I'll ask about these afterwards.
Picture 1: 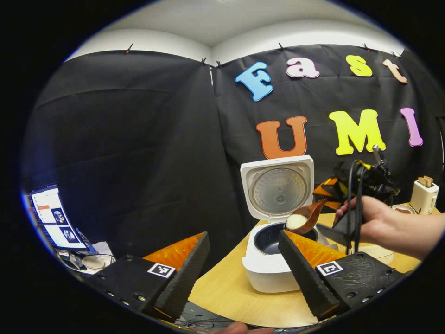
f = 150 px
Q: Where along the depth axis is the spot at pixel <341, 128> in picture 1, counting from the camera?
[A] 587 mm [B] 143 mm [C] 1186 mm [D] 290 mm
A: A
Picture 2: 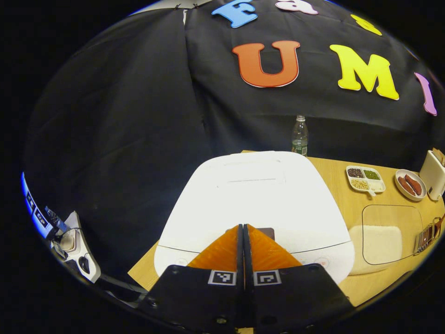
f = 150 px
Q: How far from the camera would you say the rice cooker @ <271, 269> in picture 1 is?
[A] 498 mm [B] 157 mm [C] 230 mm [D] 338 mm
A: C
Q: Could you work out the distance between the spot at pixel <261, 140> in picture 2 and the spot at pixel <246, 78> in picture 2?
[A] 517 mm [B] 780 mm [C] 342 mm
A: C
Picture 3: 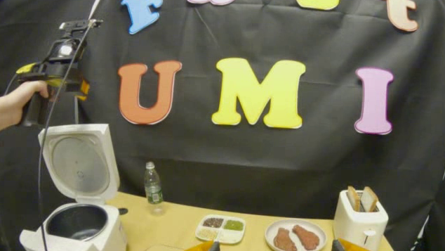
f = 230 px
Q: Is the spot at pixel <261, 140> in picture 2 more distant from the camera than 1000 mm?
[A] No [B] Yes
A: A
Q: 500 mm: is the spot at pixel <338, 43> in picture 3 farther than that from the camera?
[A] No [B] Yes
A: B
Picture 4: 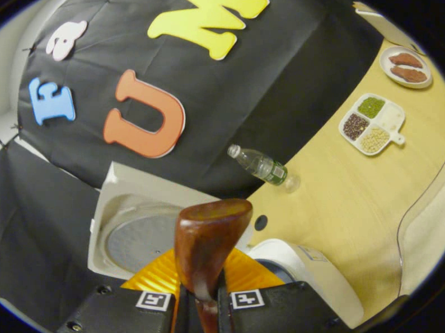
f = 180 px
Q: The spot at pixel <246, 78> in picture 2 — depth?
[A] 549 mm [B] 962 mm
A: A
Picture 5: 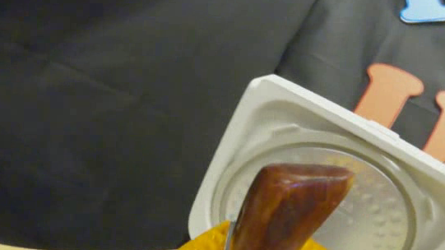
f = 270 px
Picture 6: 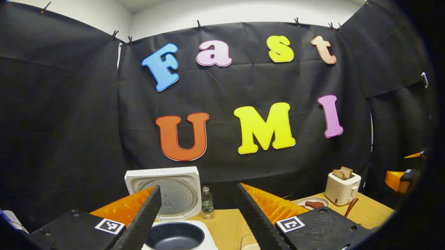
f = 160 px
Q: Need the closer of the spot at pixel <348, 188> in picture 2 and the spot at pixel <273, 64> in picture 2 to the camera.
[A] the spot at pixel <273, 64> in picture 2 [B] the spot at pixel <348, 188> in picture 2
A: B
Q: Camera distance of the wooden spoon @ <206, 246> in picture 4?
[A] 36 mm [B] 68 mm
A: B
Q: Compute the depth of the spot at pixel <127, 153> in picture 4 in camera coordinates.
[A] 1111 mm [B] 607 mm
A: B
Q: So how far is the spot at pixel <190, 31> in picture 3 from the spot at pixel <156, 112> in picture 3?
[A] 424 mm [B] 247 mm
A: A
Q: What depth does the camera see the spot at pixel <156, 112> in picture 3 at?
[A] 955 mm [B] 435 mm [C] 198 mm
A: A
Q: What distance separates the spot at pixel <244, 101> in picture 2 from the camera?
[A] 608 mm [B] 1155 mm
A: A
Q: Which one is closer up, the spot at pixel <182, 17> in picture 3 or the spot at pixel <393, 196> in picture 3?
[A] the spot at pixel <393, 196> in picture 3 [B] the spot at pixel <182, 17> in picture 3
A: A
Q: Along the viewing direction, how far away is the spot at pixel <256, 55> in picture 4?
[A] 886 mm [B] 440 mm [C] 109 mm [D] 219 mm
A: B
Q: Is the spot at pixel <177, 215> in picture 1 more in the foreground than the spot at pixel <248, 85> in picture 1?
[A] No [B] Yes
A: B
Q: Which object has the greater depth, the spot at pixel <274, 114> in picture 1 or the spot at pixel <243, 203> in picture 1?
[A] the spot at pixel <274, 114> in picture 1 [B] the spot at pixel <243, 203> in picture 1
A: B
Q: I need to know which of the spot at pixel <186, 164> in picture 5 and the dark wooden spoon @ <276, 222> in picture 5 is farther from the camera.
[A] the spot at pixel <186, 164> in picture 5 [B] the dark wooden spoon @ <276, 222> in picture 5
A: A
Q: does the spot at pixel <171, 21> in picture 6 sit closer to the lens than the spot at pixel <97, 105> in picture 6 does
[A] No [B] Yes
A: A
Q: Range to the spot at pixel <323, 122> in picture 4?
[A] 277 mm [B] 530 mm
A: B
